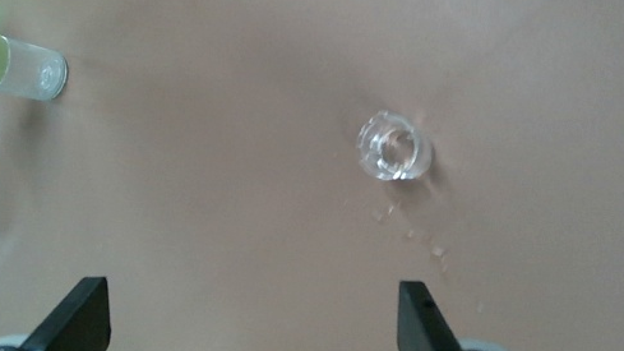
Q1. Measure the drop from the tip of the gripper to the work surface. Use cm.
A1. 28.1 centimeters

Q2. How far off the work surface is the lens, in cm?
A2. 42.6 centimeters

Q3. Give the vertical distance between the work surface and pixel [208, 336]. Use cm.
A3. 0.0 centimeters

